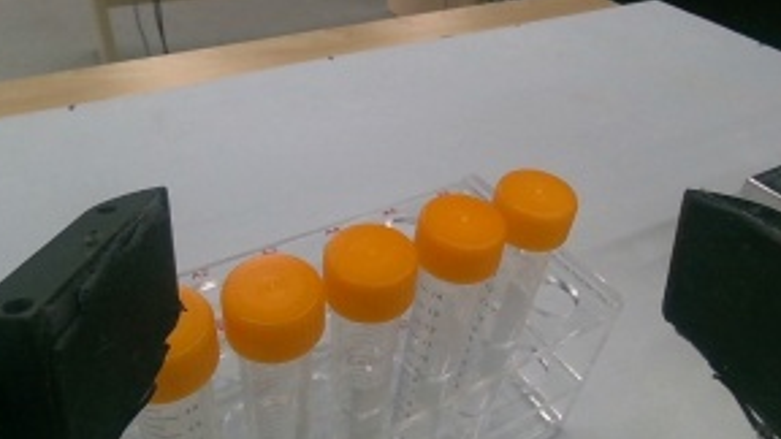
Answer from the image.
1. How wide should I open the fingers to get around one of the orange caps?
Approximately 0.020 meters.
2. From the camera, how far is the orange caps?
Approximately 0.123 meters.
